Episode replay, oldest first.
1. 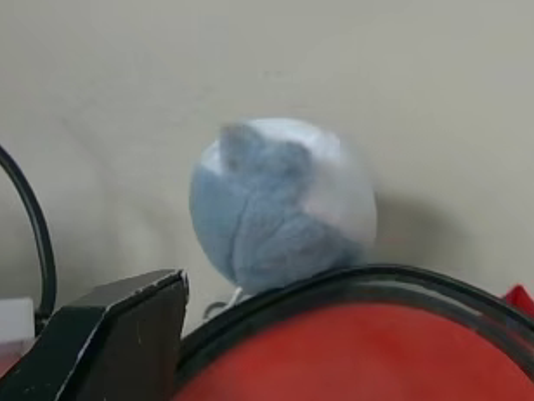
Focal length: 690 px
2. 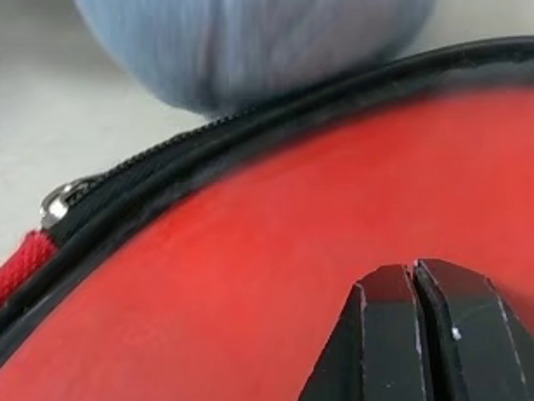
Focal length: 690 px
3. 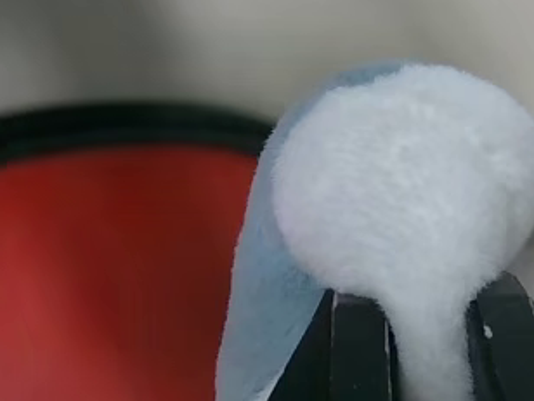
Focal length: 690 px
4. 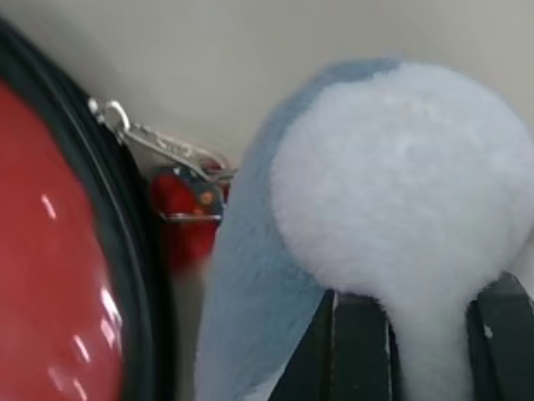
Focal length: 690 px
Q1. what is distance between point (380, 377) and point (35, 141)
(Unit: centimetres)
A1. 11.6 centimeters

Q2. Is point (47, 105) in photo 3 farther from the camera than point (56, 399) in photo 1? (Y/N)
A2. Y

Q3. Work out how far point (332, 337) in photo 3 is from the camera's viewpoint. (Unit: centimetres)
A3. 7.4 centimeters

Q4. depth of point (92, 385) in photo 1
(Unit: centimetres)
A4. 7.0 centimeters

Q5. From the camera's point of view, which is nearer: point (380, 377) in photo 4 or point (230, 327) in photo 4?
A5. point (380, 377) in photo 4

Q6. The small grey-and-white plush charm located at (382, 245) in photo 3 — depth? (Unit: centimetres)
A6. 7.8 centimeters

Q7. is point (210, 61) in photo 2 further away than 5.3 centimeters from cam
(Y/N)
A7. Y

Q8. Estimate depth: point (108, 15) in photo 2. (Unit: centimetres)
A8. 13.1 centimeters

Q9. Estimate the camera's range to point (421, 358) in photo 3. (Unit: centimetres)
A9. 7.3 centimeters

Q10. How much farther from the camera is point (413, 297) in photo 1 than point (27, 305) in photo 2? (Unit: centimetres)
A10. 14.1 centimeters

